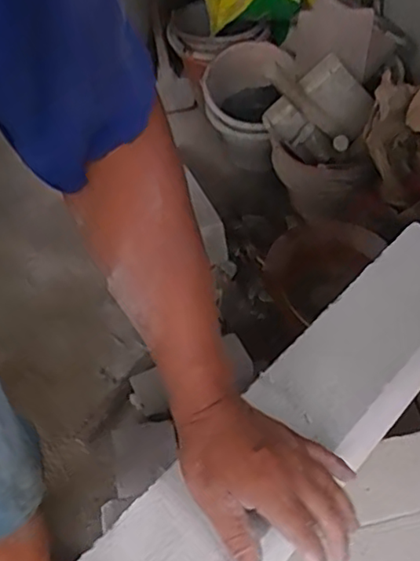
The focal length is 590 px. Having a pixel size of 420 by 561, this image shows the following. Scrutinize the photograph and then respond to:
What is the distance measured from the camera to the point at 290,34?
5.312ft

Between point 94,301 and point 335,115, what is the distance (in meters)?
0.694

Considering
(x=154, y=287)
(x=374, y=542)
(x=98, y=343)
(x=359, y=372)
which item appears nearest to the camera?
(x=154, y=287)

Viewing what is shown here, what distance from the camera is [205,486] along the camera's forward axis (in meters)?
0.417

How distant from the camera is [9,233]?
1540 mm

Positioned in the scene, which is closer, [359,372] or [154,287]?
[154,287]

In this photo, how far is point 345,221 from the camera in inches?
53.26

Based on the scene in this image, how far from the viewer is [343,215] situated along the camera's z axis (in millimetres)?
1356

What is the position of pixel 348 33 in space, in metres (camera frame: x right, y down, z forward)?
(0.324, -0.556, 1.442)

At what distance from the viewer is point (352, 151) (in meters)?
1.286

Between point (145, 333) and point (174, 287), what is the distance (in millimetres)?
44

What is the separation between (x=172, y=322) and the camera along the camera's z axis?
16.58 inches

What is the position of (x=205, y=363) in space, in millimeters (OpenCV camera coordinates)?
(-3, 62, 431)

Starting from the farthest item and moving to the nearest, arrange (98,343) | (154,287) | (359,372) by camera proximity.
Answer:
1. (98,343)
2. (359,372)
3. (154,287)

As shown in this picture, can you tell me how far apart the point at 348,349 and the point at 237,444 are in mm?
187

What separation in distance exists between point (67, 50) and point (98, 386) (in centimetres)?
100.5

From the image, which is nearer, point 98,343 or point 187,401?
point 187,401

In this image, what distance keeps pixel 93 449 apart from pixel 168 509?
2.429ft

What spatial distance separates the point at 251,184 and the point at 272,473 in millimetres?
1371

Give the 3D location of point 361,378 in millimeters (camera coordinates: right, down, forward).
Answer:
(142, 92, 535)

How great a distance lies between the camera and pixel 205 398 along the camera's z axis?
1.412ft

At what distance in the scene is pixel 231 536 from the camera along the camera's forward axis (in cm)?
41.0

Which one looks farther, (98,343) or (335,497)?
(98,343)
